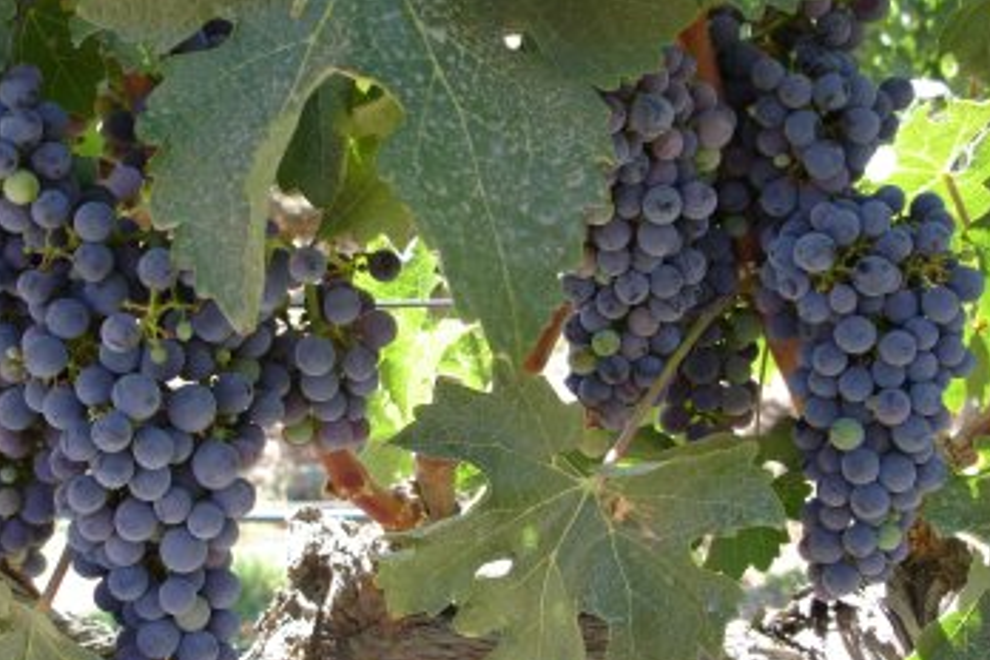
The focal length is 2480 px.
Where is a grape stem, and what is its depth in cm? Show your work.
Pixel: (667, 376)
Endpoints: (607, 462), (726, 294)
Span in the image = √((726 - 607)² + (462 - 294)²) = 206 px
Actual span ≈ 6.4 cm
Depth = focal length × actual span / span in the image = 2480 × 6.4 / 206 = 77.0 cm
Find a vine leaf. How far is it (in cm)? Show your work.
Pixel: (578, 553)
Endpoints: (396, 442), (724, 630)
Span in the image = √((724 - 396)² + (630 - 442)²) = 378 px
Actual span ≈ 11.1 cm
Depth = focal length × actual span / span in the image = 2480 × 11.1 / 378 = 72.8 cm
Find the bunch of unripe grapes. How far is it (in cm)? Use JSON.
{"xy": [103, 354], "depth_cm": 67.5}
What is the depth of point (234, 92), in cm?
64.0
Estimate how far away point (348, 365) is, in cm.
71.9
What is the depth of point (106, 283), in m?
0.679
